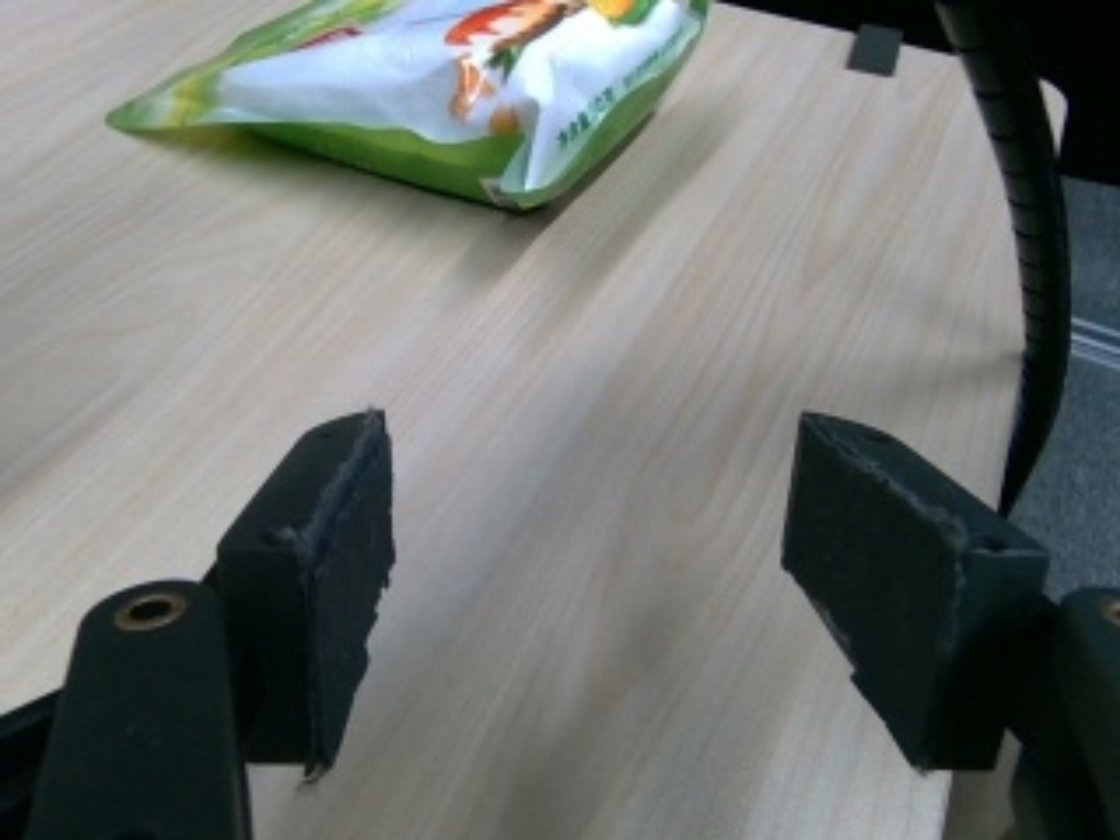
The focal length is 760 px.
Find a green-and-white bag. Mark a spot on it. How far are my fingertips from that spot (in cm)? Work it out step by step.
Where the fingertips would meet: at (590, 470), depth ≈ 11.4 cm
Green-and-white bag: at (449, 68), depth ≈ 24.0 cm
Ahead = object depth - fingertip depth = 24.0 - 11.4 = 12.6 cm
Right of the fingertips ≈ -3.4 cm
Down from the fingertips ≈ -11.9 cm
Total distance = sqrt(ahead^2 + right^2 + down^2) = sqrt(12.6^2 + (-3.4)^2 + (-11.9)^2) = 17.7 cm
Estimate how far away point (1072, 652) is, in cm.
6.4
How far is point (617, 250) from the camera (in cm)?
25.8
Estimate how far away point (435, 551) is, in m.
0.18
